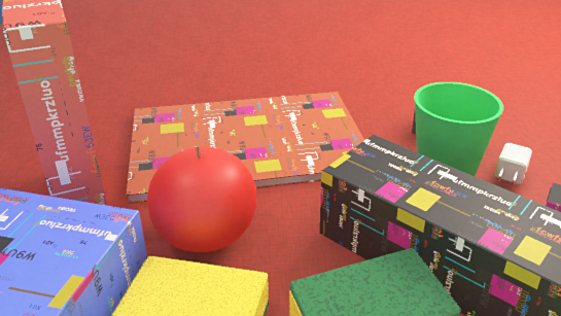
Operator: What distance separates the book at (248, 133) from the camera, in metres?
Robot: 0.573
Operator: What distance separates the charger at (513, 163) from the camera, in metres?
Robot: 0.500
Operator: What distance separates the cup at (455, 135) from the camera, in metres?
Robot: 0.466
